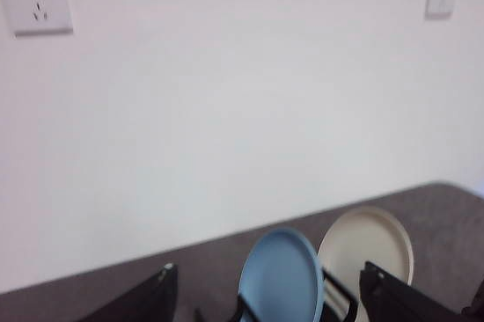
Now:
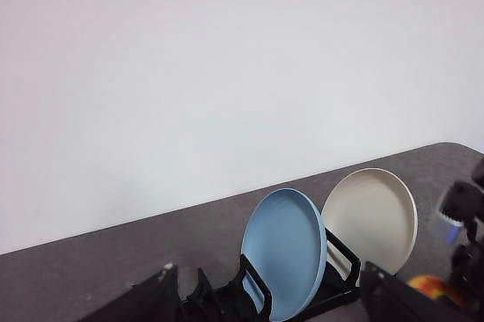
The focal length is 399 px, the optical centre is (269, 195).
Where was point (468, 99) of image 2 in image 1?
[459, 141]
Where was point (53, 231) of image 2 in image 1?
[50, 271]
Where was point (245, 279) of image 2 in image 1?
[243, 320]
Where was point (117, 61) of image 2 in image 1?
[121, 105]
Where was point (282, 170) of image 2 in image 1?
[279, 209]
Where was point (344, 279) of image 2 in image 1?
[342, 320]
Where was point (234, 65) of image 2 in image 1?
[233, 109]
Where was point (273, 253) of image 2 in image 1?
[270, 293]
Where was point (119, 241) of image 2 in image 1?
[116, 281]
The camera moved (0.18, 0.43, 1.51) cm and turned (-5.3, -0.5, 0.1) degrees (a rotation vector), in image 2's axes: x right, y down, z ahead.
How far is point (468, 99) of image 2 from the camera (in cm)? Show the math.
Same point in image 1: (459, 141)
Lens distortion: small
With the camera's turn undone = (459, 141) rotated by (5.3, 0.5, -0.1) degrees = (466, 102)
Parallax in y = 102 − 99 = 3 px, too small to triangulate
Estimated depth ≈ 108.6 cm
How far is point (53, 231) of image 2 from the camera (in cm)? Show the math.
Same point in image 1: (50, 271)
Lens distortion: small
With the camera's turn undone = (50, 271) rotated by (5.3, 0.5, -0.1) degrees = (57, 233)
Parallax in x = 57 − 53 = 4 px, too small to triangulate
Estimated depth ≈ 80.7 cm
